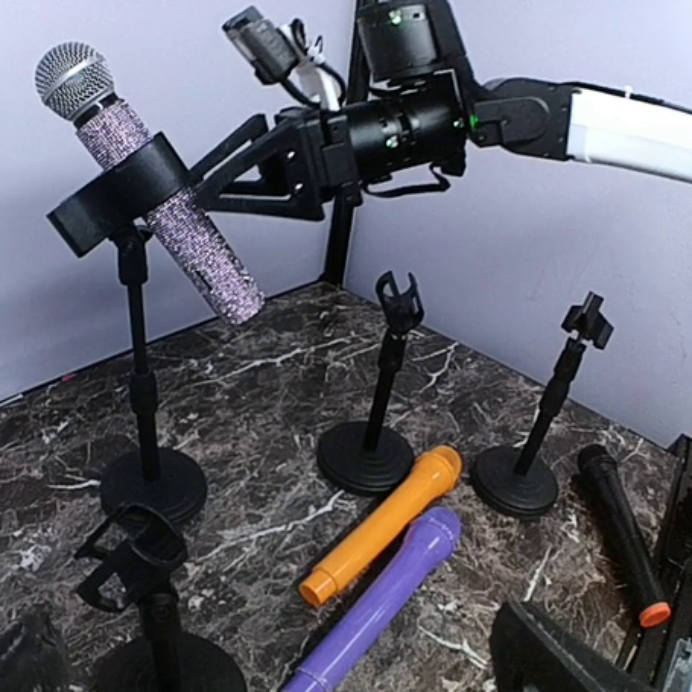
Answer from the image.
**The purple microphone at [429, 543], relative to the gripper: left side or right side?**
right

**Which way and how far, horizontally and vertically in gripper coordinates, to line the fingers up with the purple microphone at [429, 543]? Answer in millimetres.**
right: 137 millimetres and down: 231 millimetres

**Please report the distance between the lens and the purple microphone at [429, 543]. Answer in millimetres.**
approx. 432 millimetres

